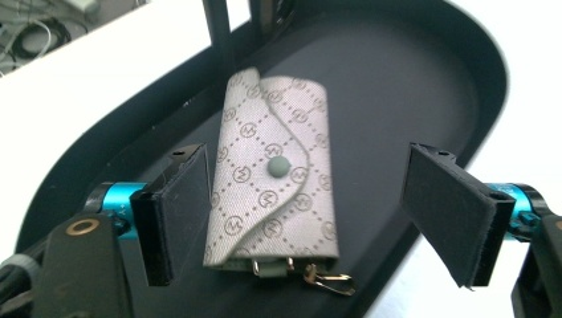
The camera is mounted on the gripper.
Q: is the key pouch at 271,178 closer than 20cm to the camera
A: yep
Q: is the black oval tray at 423,73 closer than 26cm to the camera
A: yep
Q: is the point at 190,182 closer than 5cm to the camera
A: nope
Q: is the point at 289,224 closer than 20cm to the camera
A: yep
Q: is the point at 501,93 closer than 8cm to the camera
A: nope
Q: is the point at 439,125 closer than 40cm to the camera
A: yep
